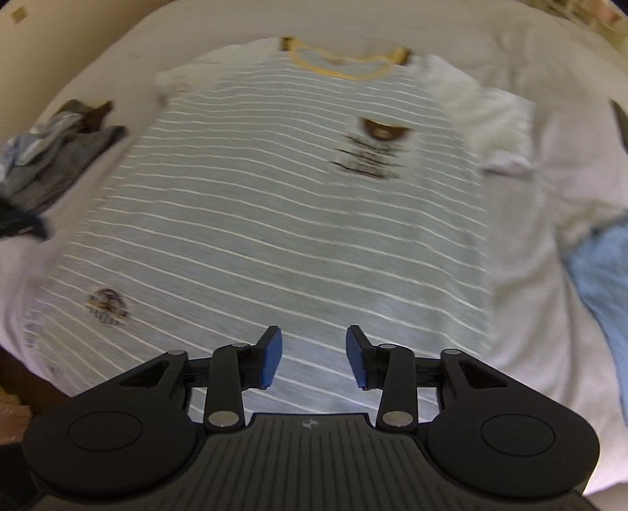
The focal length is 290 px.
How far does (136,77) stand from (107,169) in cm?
27.5

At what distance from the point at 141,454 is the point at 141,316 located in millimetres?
246

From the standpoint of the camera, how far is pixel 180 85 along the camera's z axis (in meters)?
0.393

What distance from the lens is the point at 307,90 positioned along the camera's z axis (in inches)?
14.78

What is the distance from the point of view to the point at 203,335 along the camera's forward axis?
0.795 feet

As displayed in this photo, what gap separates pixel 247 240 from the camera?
10.66 inches

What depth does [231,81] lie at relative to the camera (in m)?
0.391

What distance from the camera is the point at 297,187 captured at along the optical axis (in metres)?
0.297

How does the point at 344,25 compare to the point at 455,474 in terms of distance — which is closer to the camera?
the point at 455,474

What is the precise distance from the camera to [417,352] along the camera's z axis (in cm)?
22.7

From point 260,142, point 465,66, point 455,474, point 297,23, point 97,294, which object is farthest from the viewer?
point 297,23

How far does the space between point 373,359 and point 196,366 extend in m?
0.060

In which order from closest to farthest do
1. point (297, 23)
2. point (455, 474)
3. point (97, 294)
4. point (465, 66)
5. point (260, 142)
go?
1. point (455, 474)
2. point (97, 294)
3. point (260, 142)
4. point (465, 66)
5. point (297, 23)

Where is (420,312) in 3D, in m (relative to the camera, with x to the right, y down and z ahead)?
(0.091, 0.036, 0.237)

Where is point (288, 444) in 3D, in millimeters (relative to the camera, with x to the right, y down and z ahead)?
(-5, 34, 50)

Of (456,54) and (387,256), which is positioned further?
(456,54)

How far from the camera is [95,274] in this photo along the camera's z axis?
261 mm

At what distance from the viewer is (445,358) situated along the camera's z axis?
0.085m

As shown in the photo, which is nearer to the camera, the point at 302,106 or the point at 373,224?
the point at 373,224

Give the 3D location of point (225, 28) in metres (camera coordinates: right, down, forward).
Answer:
(-0.190, -0.525, 0.459)

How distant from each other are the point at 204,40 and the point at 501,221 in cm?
63.5

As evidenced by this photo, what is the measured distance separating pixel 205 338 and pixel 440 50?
2.068ft

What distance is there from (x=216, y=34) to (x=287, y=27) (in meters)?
0.153
